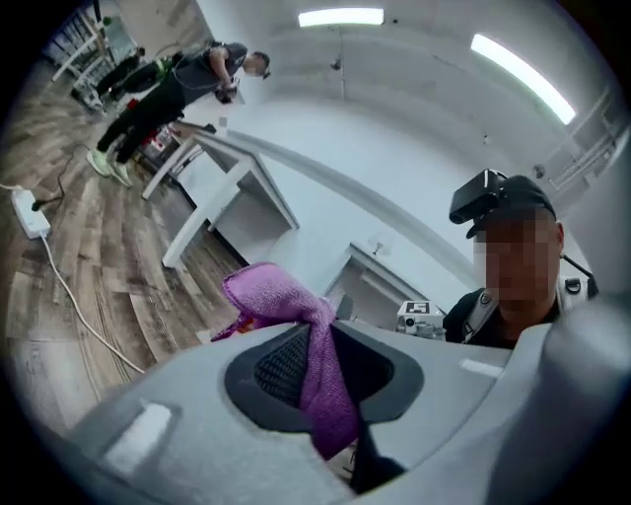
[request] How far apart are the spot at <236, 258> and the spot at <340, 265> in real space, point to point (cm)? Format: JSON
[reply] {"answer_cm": 126}
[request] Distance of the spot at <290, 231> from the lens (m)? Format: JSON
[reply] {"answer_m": 1.56}
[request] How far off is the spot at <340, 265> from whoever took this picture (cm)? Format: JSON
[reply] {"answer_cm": 86}
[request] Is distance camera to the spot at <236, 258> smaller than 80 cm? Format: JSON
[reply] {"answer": false}
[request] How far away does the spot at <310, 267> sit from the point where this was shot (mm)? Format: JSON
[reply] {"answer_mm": 1434}
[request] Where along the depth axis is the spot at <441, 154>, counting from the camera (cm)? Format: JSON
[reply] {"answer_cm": 148}
